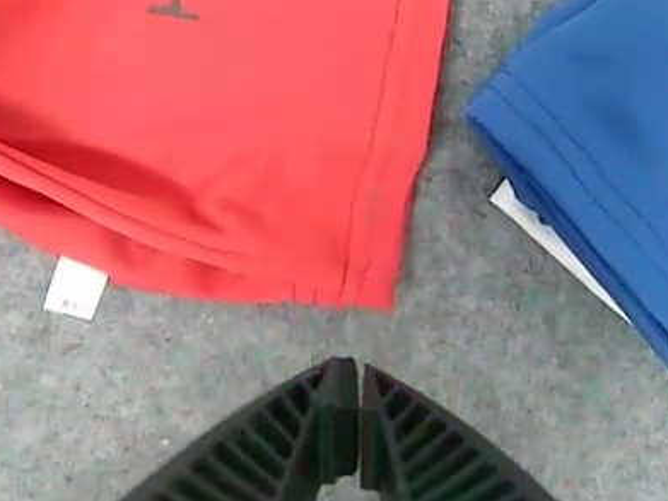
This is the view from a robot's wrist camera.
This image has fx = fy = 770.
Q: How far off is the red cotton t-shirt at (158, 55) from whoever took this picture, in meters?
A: about 0.25 meters
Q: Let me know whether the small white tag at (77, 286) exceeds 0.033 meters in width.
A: no
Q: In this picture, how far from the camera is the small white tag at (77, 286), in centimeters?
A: about 25 centimeters
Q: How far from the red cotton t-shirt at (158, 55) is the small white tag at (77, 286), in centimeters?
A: about 8 centimeters
